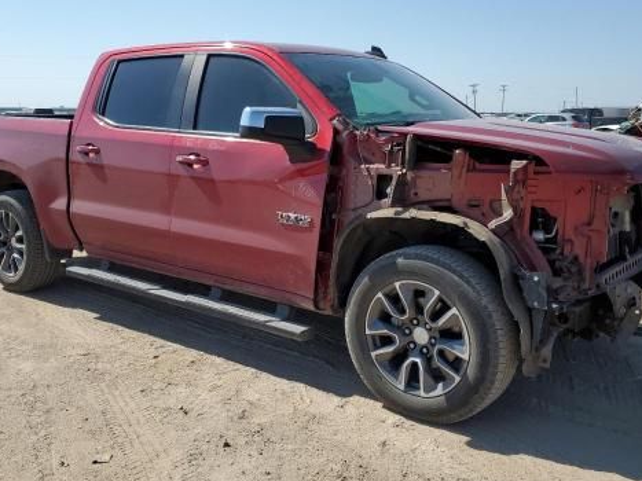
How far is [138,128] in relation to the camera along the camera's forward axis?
492 cm

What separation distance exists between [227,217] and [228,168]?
12.2 inches

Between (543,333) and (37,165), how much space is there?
13.6 ft

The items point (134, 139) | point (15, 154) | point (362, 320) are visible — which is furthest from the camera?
point (15, 154)

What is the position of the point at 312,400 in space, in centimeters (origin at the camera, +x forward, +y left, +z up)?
(403, 5, -92)

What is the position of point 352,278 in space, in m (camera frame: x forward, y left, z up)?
(4.13, -0.19, -0.22)

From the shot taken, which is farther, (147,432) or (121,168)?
(121,168)

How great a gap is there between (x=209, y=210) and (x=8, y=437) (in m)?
1.73

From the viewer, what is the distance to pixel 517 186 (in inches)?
133

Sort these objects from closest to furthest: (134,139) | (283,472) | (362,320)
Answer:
(283,472)
(362,320)
(134,139)

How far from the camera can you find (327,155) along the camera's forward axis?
389 centimetres

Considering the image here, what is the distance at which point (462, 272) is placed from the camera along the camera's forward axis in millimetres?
3483

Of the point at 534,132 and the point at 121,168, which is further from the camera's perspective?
the point at 121,168

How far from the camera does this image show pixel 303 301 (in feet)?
13.6

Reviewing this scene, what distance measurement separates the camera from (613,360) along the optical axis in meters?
4.59

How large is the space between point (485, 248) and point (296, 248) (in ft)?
3.51

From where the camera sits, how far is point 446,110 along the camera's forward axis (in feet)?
15.4

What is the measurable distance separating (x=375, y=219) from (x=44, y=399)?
2.15 m

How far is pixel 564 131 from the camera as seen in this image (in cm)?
394

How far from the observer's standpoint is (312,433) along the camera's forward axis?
3.63m

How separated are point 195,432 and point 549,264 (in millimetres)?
1979

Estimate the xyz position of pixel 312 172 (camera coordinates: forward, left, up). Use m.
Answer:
(3.94, 0.05, 0.38)

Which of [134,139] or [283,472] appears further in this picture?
[134,139]
